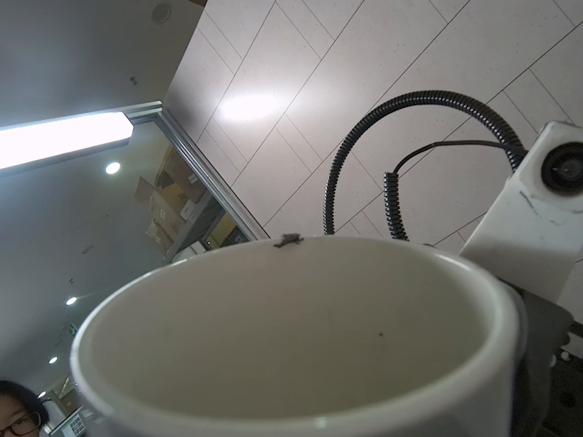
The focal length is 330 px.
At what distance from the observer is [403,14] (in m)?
0.50

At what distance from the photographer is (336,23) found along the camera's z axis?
55.7 centimetres

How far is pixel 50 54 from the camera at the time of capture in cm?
183.7

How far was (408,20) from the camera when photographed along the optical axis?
0.50 metres

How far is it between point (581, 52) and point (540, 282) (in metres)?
0.42

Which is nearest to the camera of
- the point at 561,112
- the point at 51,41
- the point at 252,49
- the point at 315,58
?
the point at 561,112

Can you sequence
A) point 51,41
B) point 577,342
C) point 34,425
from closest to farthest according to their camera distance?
1. point 577,342
2. point 34,425
3. point 51,41

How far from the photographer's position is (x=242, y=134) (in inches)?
29.48

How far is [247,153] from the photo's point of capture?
76.0 cm

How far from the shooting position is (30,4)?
5.292 ft

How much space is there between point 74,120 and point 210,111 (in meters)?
0.26

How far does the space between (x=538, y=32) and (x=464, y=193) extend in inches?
8.89

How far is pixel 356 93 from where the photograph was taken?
1.899 ft

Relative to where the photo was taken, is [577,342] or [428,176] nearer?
[577,342]

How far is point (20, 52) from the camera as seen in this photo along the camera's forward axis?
1743 millimetres

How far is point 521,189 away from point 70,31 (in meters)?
2.28

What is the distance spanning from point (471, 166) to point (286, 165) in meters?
0.36

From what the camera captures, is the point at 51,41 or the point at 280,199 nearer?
the point at 280,199

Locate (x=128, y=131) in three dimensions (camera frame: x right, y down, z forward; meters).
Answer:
(-0.345, -0.173, 0.728)

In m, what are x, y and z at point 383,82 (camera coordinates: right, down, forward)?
(0.157, -0.212, 0.547)

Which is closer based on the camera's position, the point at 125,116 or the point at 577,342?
the point at 577,342

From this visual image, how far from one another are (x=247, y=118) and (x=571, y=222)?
659mm

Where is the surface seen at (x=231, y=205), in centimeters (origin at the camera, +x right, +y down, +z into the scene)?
(-14.3, -2.7, 81.4)
